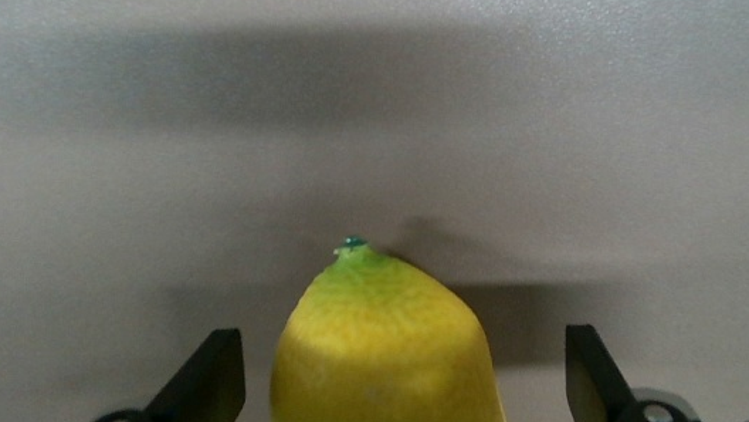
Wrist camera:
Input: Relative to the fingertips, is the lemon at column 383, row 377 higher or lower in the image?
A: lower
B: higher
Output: A: lower
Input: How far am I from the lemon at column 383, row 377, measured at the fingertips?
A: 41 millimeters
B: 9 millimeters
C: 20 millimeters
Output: A: 41 millimeters
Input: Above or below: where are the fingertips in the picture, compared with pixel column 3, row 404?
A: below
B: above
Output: B: above
